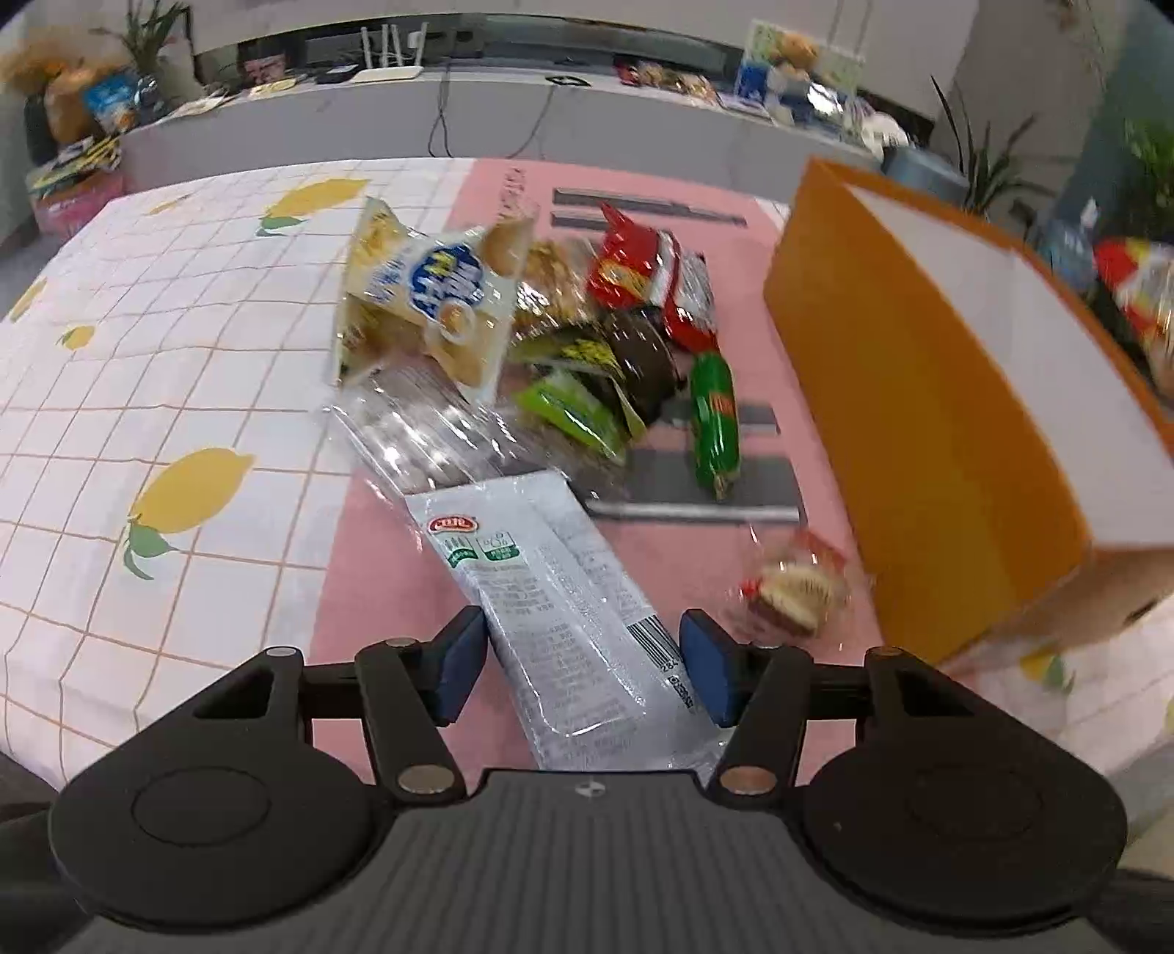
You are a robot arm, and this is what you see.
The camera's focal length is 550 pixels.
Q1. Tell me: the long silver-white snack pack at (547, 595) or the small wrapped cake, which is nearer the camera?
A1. the long silver-white snack pack

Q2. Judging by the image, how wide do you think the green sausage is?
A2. 2.3 cm

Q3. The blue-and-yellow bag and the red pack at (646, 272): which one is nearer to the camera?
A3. the blue-and-yellow bag

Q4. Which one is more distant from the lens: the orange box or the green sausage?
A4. the green sausage

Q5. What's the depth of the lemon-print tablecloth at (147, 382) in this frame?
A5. 25.1 cm

